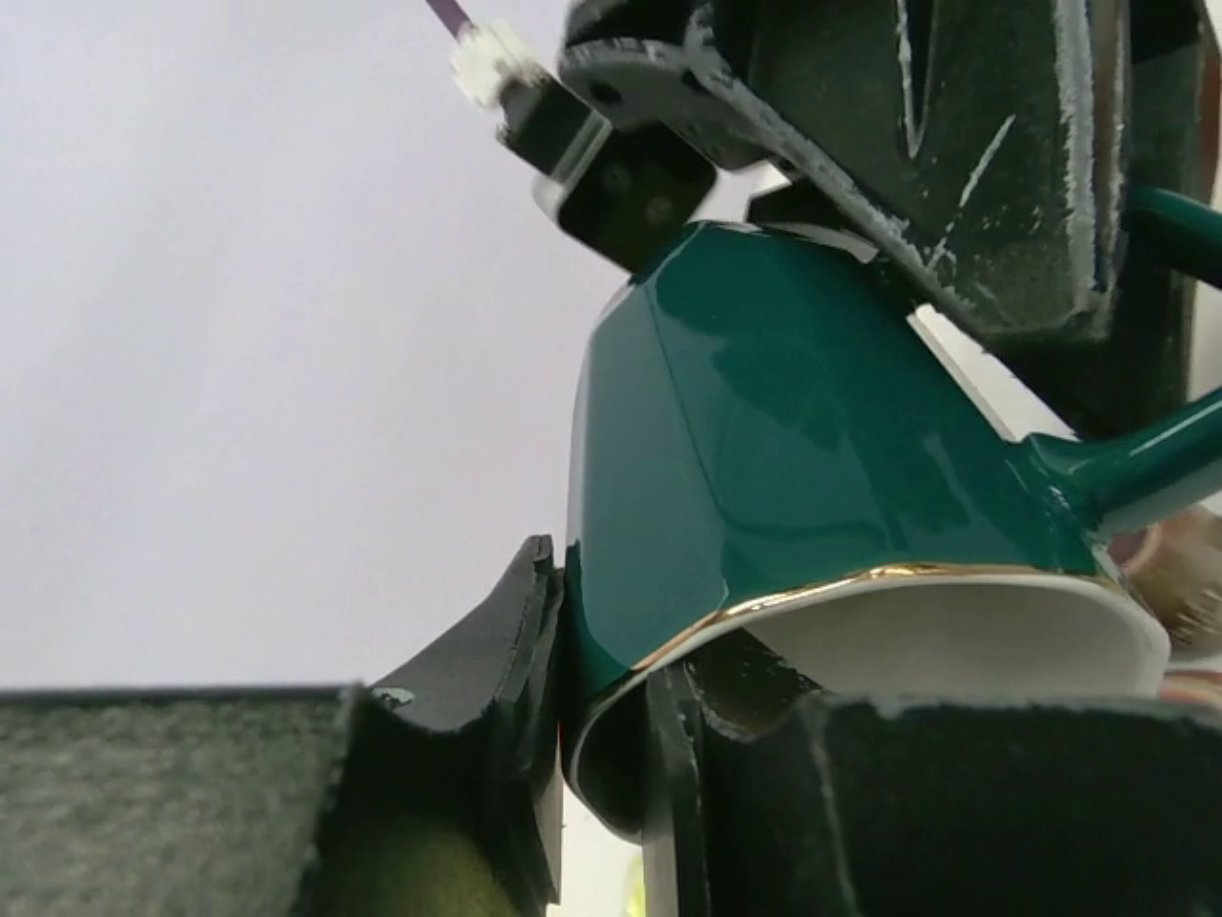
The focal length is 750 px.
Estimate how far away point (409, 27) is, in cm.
48.8
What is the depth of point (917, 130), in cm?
10.4
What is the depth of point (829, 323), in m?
0.116
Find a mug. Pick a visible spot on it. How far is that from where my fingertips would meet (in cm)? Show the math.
Where the fingertips would meet: pixel (607, 556), depth ~ 14.9 cm
Mug: pixel (787, 476), depth ~ 9.5 cm
Ahead = object depth - fingertip depth = 9.5 - 14.9 = -5.4 cm
Right of the fingertips ~ 2.3 cm
Down from the fingertips ~ -1.6 cm
Distance = sqrt(ahead**2 + right**2 + down**2) = sqrt((-5.4)**2 + 2.3**2 + (-1.6)**2) = 6.1 cm
